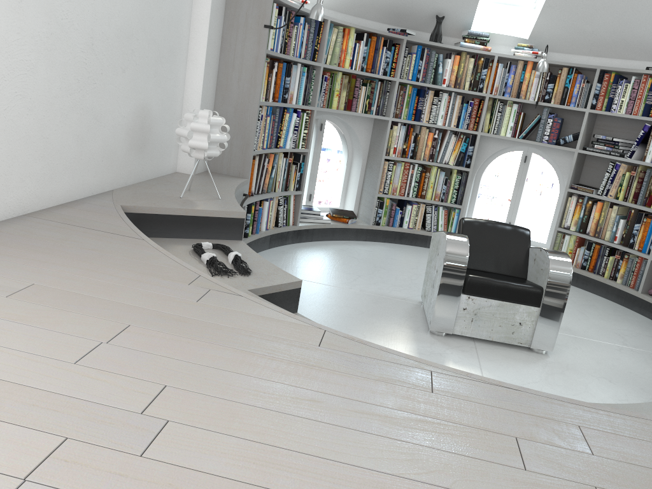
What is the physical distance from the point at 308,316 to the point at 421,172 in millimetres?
2655

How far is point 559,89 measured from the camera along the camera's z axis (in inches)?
213

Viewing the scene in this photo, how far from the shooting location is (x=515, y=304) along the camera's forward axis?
3645 millimetres

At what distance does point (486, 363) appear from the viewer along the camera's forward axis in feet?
11.3

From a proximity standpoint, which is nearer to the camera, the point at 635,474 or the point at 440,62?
the point at 635,474

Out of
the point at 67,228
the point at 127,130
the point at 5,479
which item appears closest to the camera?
the point at 5,479

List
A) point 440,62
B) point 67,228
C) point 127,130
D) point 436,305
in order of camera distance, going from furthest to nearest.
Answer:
point 440,62
point 436,305
point 127,130
point 67,228

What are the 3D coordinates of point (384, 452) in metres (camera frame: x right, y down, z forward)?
(0.13, 0.50, 1.26)

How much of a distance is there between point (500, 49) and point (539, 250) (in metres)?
2.82

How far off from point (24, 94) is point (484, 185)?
94.8ft

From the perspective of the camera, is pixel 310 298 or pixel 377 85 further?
pixel 377 85

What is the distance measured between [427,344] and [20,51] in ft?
8.89

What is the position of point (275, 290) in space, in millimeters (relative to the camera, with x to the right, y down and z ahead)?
(-241, 300, 2688)

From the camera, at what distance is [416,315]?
404 centimetres

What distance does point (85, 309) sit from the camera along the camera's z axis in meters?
1.71

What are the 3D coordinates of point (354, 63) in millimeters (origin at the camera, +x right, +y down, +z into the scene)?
(270, -1527, 5269)

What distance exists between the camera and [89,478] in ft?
3.40

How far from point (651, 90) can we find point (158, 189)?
4.23 meters

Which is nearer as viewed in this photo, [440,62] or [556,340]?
[556,340]

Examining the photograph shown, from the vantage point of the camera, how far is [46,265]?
1.99 meters

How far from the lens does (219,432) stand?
1233 millimetres

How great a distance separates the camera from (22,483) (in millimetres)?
1004

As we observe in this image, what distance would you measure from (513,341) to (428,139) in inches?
104
